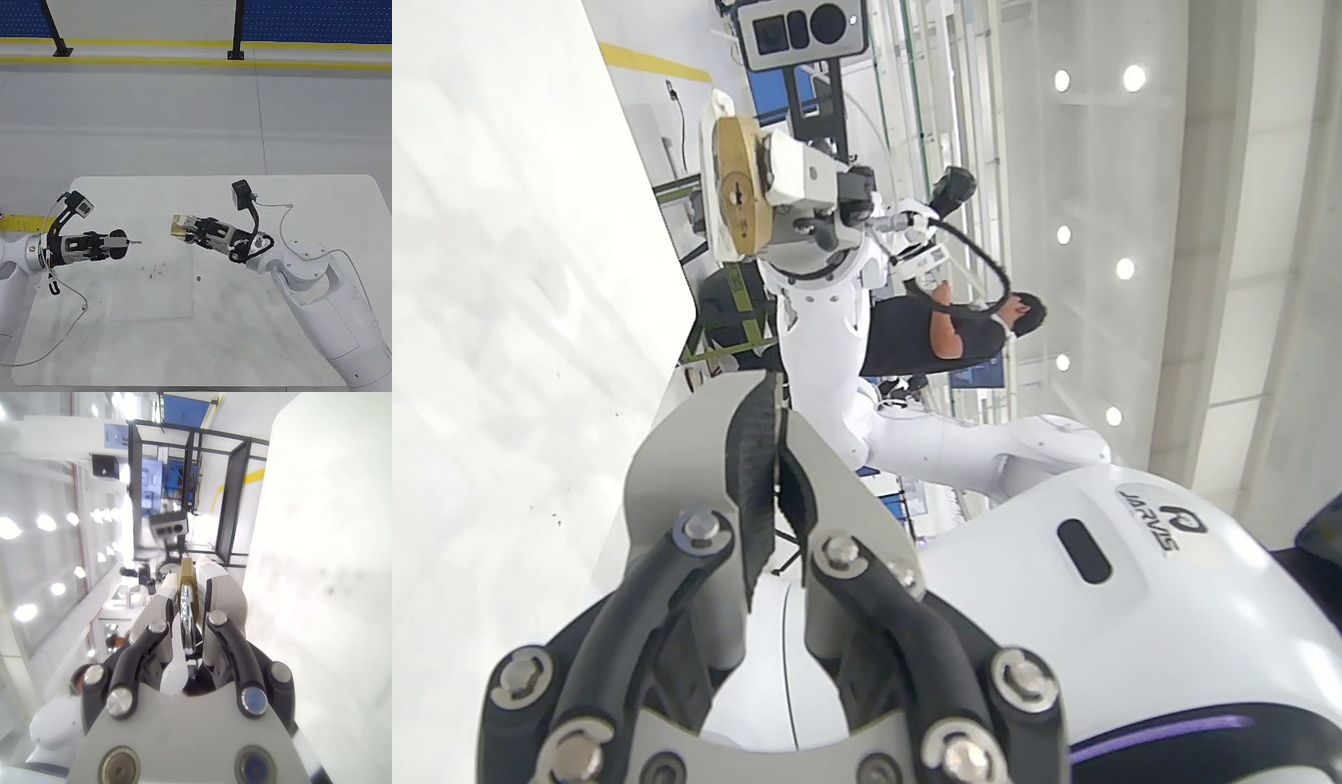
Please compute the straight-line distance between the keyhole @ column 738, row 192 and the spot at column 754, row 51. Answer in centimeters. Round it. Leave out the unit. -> 14
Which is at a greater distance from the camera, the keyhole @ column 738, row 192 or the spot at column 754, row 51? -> spot at column 754, row 51
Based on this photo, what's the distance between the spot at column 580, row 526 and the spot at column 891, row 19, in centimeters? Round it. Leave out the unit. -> 625
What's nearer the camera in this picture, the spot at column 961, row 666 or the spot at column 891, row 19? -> spot at column 961, row 666
